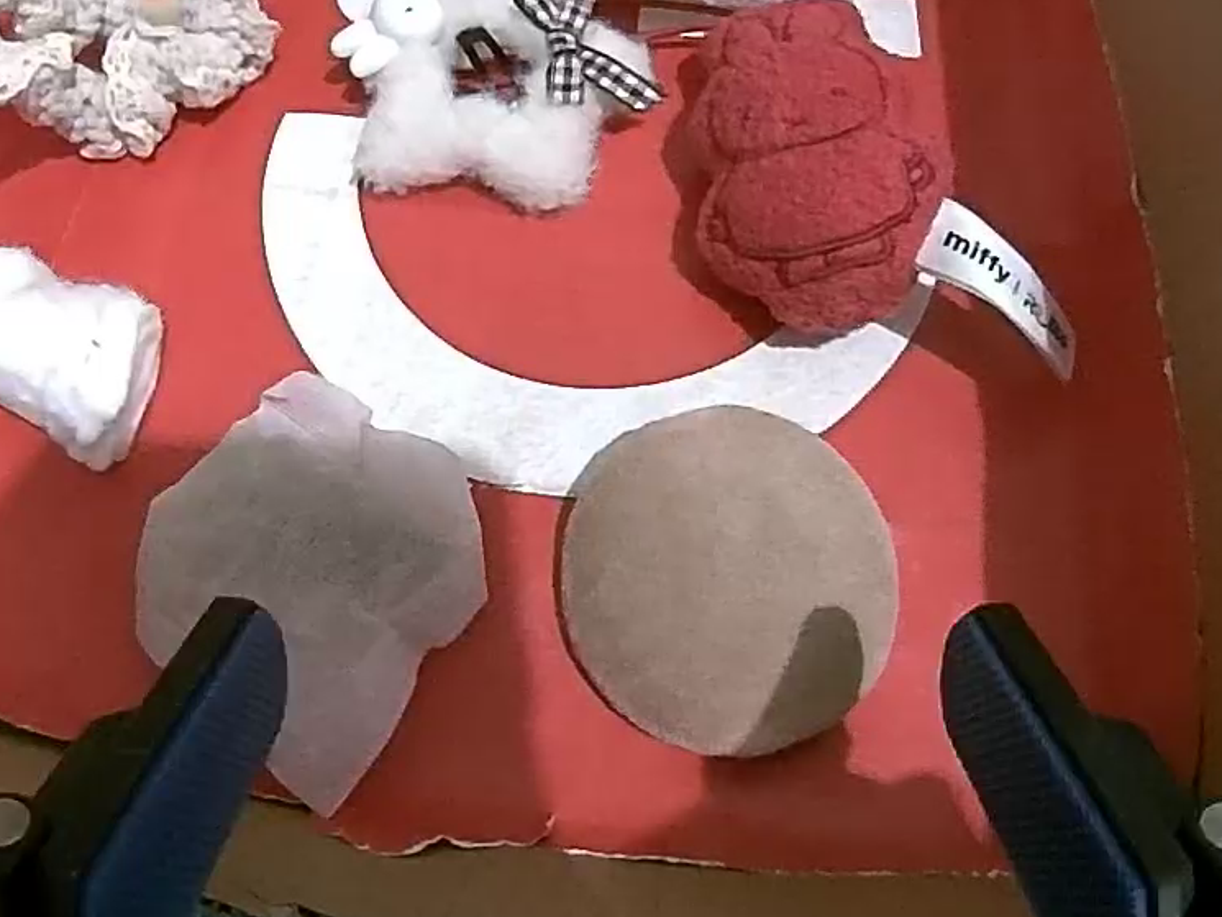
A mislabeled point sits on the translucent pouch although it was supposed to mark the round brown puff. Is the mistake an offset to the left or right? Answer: left
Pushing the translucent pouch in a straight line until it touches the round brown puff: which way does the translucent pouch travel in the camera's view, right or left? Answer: right
